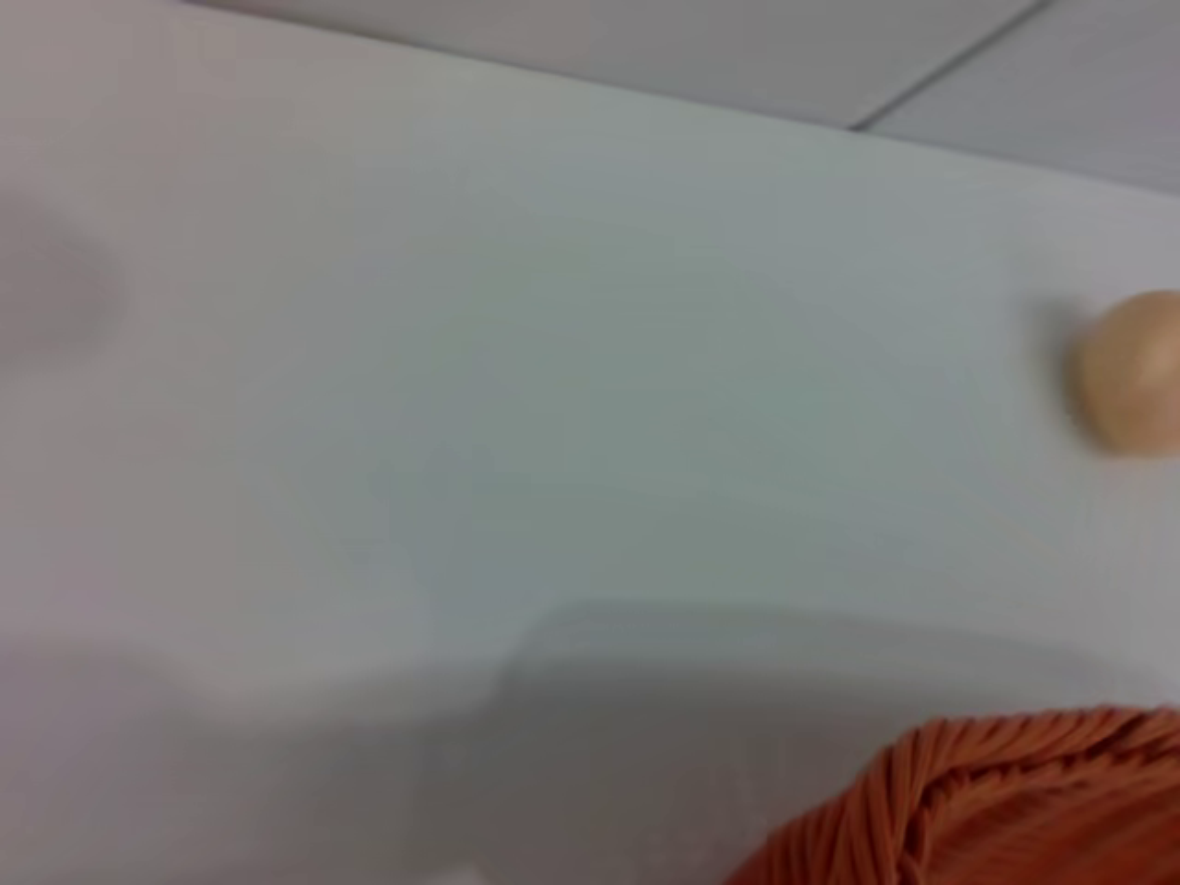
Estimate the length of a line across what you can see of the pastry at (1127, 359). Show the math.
Actual size ≈ 5.6 cm
Opposite edges: (1127, 301), (1127, 452)
Size in the image = 452 − 301 = 151 px
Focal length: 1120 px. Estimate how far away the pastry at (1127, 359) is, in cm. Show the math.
Depth = focal length × actual size / size in the image = 1120 × 5.6 / 151 = 41.5 cm
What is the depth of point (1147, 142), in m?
0.461
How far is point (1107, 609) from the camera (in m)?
0.389
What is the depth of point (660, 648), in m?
0.285
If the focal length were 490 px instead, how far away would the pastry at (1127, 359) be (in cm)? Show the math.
Depth = focal length × actual size / size in the image = 490 × 5.6 / 151 = 18.2 cm
